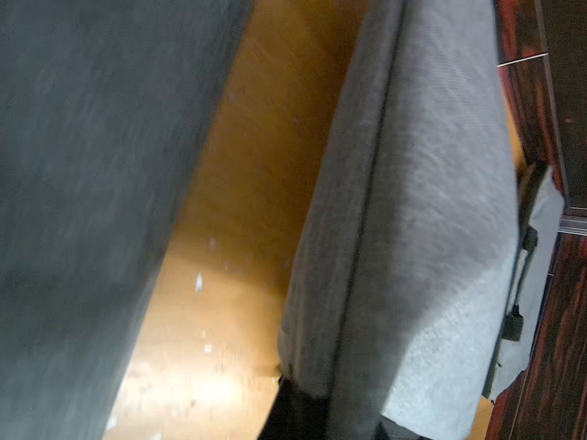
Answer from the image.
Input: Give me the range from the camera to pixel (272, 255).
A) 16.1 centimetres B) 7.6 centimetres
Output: A) 16.1 centimetres
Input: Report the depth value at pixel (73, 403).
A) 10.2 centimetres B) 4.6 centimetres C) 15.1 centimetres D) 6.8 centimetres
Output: A) 10.2 centimetres
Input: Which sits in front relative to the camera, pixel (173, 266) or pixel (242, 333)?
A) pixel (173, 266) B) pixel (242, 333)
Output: A) pixel (173, 266)
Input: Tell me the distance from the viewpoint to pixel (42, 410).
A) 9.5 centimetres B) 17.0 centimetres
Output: A) 9.5 centimetres
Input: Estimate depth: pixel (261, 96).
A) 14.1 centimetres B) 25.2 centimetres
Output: A) 14.1 centimetres
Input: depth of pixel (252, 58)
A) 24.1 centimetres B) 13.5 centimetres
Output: B) 13.5 centimetres
